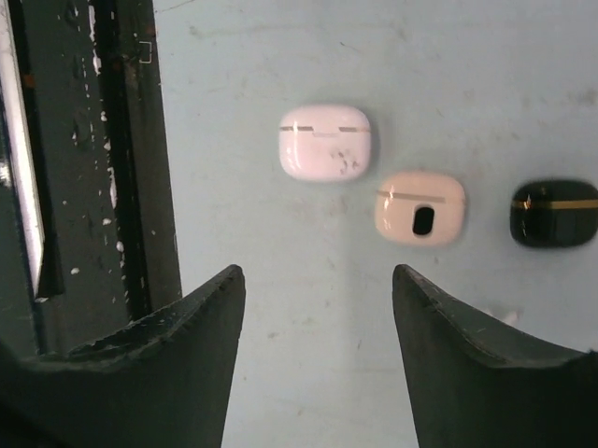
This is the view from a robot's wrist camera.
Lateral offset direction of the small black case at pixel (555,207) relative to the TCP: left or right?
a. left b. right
b. right
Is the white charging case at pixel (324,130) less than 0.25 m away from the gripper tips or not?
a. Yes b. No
a. Yes
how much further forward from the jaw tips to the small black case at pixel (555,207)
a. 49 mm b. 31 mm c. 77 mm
c. 77 mm
